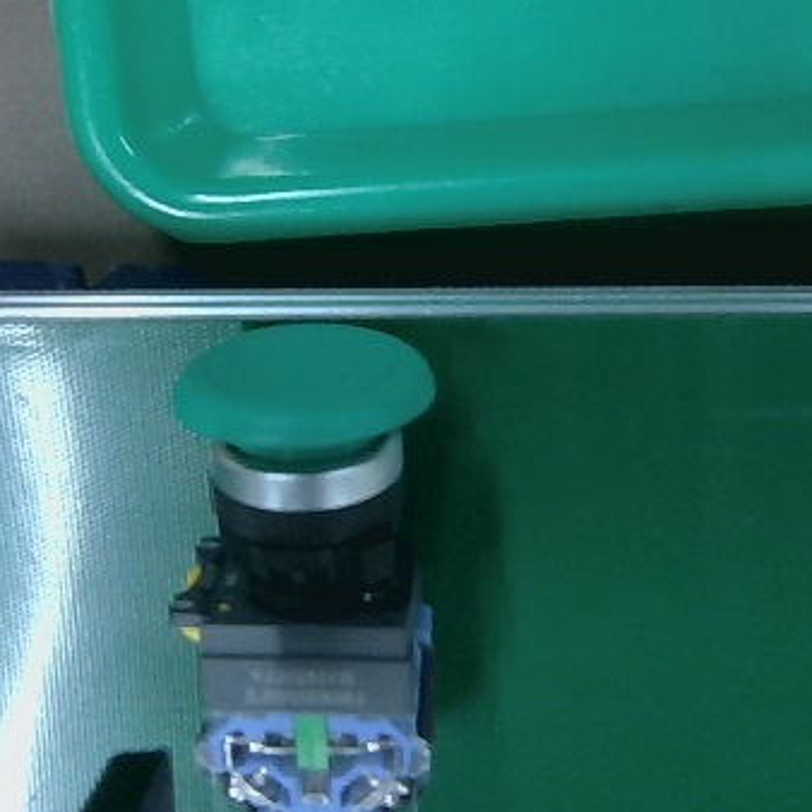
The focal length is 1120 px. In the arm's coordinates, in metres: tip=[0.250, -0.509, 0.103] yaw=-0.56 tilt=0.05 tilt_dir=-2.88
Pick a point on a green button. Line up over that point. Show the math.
Green button: pixel (303, 587)
Going straight down, the gripper lands at: (497, 662)
Error right in the image ≈ -0.030 m
Error up in the image ≈ 0.024 m
Image right, in the arm's axes = (cos(yaw), sin(yaw)) = (cos(-0.56), sin(-0.56)) = (0.847, -0.531)
Image up, in the arm's axes = (-sin(yaw), cos(yaw)) = (0.531, 0.847)
Move = error right · image right + error up · image up = -0.030 · (0.847, -0.531) + 0.024 · (0.531, 0.847) = (-0.013, 0.036) m
Goal = tip + move = (0.250, -0.509) + (-0.013, 0.036) = (0.237, -0.473) m
Length of the move = √((-0.013)² + 0.036²) = 0.038 m
Already lined up (within 0.02 m)? 0.038 ≥ 0.02, so no
